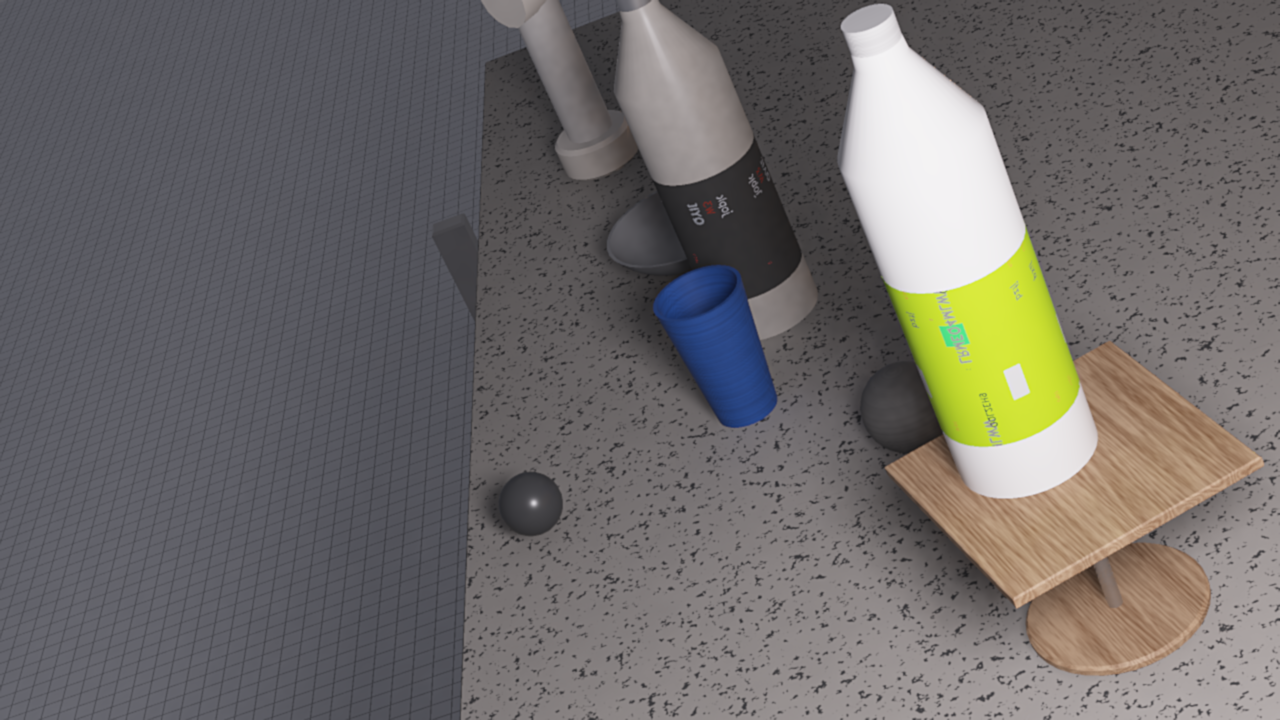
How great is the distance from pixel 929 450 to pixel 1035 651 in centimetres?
14.3

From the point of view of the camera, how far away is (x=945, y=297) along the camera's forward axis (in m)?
1.364

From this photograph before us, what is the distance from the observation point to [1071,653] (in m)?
1.487

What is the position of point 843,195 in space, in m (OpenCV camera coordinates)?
(0.177, -0.143, 2.082)

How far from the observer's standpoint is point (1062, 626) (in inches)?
59.45

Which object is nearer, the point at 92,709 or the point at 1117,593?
the point at 1117,593

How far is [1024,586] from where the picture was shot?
137.1 cm

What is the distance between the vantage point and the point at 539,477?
181.4 cm

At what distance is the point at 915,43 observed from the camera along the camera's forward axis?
2267 mm

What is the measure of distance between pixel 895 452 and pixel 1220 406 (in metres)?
0.238

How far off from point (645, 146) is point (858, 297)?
8.67 inches

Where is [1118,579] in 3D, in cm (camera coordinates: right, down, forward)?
(30.5, 14.0, 152.6)

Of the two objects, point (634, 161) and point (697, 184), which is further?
point (634, 161)

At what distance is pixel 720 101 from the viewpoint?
1843 millimetres

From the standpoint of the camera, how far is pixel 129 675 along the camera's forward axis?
3.548 metres

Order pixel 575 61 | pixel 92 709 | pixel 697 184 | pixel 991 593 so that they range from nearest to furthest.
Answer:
pixel 991 593 → pixel 697 184 → pixel 575 61 → pixel 92 709

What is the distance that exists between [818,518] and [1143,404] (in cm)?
31.8
